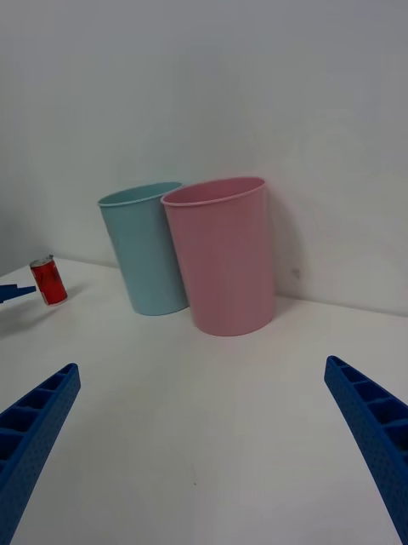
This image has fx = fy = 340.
Input: Which has the lower depth value, point [250, 378] or point [118, 491]?
Output: The closer one is point [118, 491].
Input: Which is the far one, point [351, 508] or point [352, 87]?
Output: Point [352, 87], I'd say.
Input: Verify: point [76, 173] has smaller depth from the camera than point [266, 374]. Answer yes or no.
Output: no
Input: Distance of point [197, 240] from the lens? (in inches)
Output: Roughly 18.5in.
